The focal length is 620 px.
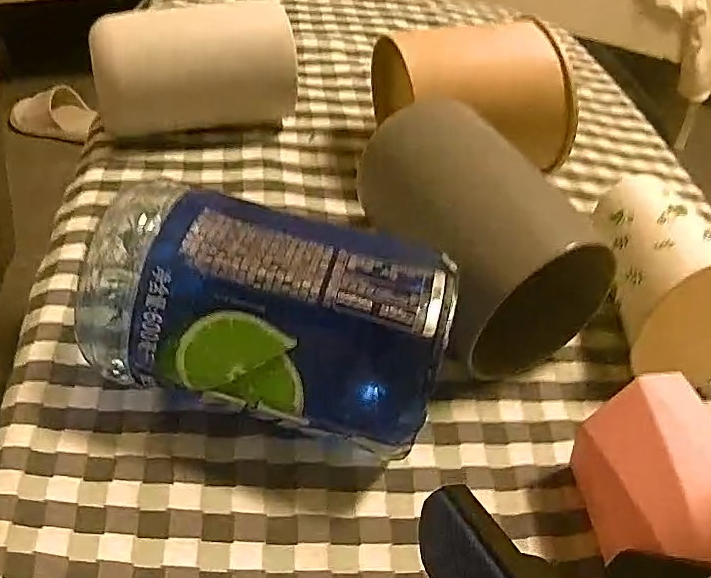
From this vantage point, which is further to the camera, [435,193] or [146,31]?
[146,31]

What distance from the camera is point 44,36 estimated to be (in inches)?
53.78

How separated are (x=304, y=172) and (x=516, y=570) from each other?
0.813 ft

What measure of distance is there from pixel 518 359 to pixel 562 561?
8.1 cm

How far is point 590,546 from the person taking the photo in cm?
19.6

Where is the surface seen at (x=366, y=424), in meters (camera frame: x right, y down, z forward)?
(0.004, 0.038, 0.171)

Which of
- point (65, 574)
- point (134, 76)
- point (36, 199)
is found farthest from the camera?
point (36, 199)

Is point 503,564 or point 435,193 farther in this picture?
point 435,193

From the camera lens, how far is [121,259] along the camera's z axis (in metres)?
0.17

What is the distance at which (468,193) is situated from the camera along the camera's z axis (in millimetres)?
216

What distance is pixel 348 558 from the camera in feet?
0.58

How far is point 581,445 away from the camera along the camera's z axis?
0.20 meters

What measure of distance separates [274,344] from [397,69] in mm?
177

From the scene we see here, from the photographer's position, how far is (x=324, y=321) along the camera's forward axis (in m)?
0.17

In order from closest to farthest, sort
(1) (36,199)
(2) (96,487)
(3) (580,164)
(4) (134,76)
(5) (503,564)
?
(5) (503,564) → (2) (96,487) → (4) (134,76) → (3) (580,164) → (1) (36,199)

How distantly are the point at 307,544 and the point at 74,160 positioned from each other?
111.5cm

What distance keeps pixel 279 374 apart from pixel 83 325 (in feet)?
0.20

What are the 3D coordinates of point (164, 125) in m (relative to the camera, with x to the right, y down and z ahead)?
(-0.095, -0.085, 0.298)

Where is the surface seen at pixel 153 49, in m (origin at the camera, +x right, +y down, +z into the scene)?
(-0.092, -0.118, 0.272)

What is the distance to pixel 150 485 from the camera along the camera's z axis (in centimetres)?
18.1

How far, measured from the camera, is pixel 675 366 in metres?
0.24

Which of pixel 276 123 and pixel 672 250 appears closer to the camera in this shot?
pixel 672 250

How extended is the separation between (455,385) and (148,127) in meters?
0.20
